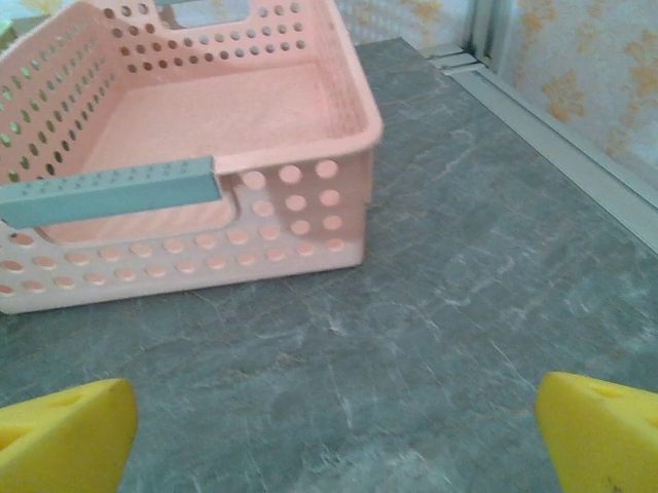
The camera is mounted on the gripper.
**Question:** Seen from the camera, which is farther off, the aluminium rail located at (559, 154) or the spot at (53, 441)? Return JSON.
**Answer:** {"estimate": "aluminium rail located at (559, 154)"}

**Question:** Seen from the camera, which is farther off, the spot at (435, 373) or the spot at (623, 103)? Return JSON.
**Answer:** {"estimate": "spot at (623, 103)"}

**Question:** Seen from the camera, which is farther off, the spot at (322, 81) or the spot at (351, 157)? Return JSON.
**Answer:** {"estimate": "spot at (322, 81)"}

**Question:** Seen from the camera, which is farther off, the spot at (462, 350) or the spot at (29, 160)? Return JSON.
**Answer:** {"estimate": "spot at (29, 160)"}

